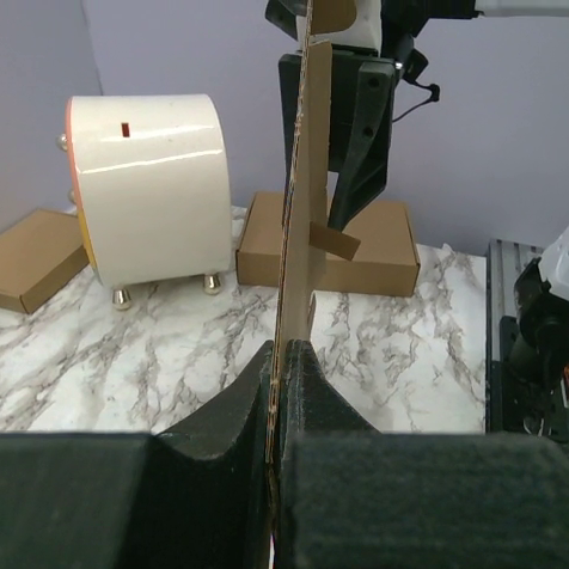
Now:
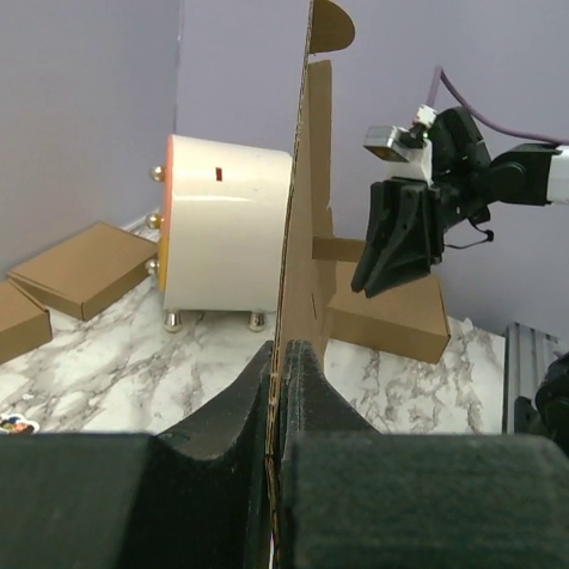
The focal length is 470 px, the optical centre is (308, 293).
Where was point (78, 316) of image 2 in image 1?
[20, 310]
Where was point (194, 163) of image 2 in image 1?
[96, 123]
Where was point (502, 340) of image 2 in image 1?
[483, 260]
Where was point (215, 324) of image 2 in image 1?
[169, 294]
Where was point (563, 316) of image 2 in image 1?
[545, 223]
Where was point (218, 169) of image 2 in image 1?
[124, 124]
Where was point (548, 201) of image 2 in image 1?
moved
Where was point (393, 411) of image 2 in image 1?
[366, 354]
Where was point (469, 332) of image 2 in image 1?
[446, 258]
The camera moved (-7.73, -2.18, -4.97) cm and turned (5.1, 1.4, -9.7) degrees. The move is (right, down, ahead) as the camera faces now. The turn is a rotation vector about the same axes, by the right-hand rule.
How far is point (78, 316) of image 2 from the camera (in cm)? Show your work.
Match in image 1: (20, 310)
Lens distortion: small
Corrected for the turn = (20, 310) rotated by (-5.1, -1.4, 9.7) degrees = (1, 302)
Shift in x = 1 − 78 = -77 px
Pixels from centre = 1 − 308 = -307 px
Depth = (focal length × move right − pixels from centre × move ahead) / shift = (470 × (-7.73) − (-307) × (-4.97)) / (-77) = (-3633.1 − 1525.79) / (-77) = -5158.89 / (-77) = 67.0 cm
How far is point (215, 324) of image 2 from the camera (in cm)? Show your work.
Match in image 1: (169, 294)
Lens distortion: small
Corrected for the turn = (169, 294) rotated by (-5.1, -1.4, 9.7) degrees = (154, 311)
Shift in x = 154 − 215 = -61 px
Pixels from centre = 154 − 308 = -154 px
Depth = (focal length × move right − pixels from centre × move ahead) / shift = (470 × (-7.73) − (-154) × (-4.97)) / (-61) = (-3633.1 − 765.38) / (-61) = -4398.48 / (-61) = 72.1 cm
